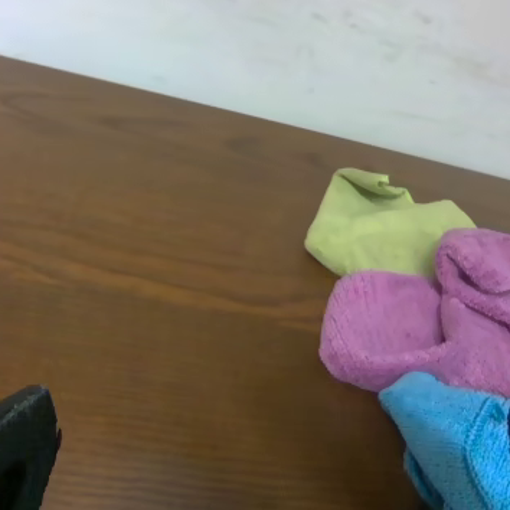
From the camera's viewpoint, is the pink-purple cloth seen at 486,324 to the left of the gripper?
Answer:
nope
Going sideways, which direction moves the gripper away from the yellow-green cloth seen at 376,231: right or left?
Answer:
left
If the camera stays put, does the blue cloth seen at 450,418 need to go right or left to end up horizontally centred?
Answer:
left
With respect to the camera, is the blue cloth seen at 450,418 moved farther or closer when it's brought to the yellow-green cloth seen at 376,231?
Answer:
farther
